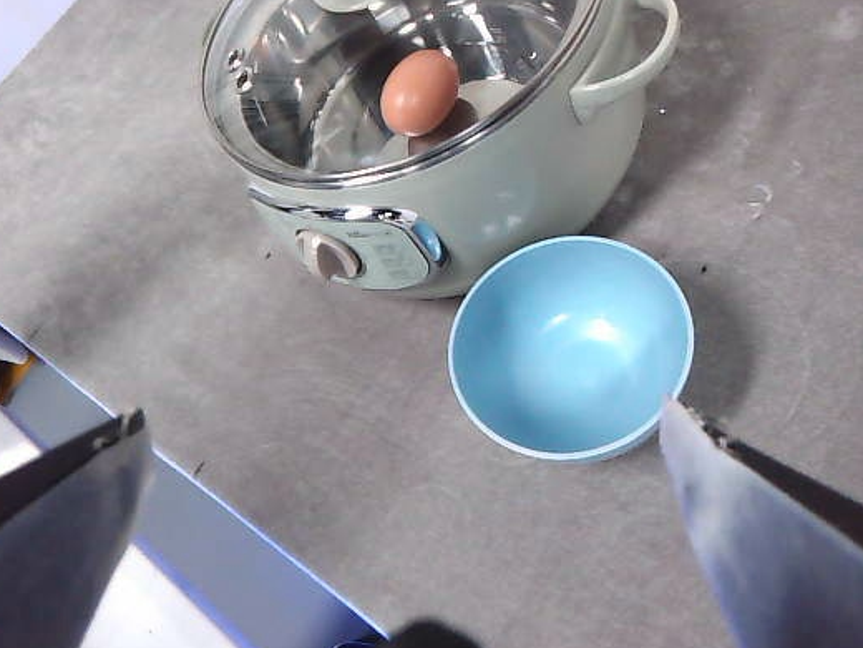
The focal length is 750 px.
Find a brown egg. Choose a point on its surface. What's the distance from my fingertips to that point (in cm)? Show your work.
Where the fingertips would meet: pixel (414, 429), depth ≈ 13.4 cm
Brown egg: pixel (419, 88), depth ≈ 44.6 cm
Forward = object depth − fingertip depth = 44.6 − 13.4 = 31.2 cm
Right of the fingertips ≈ 0.3 cm
Down from the fingertips ≈ -14.3 cm
Total distance = √(forward² + right² + down²) = √(31.2² + 0.3² + (-14.3)²) = 34.3 cm
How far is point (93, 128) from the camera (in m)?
0.71
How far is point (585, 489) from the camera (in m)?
0.38
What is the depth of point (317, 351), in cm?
48.8
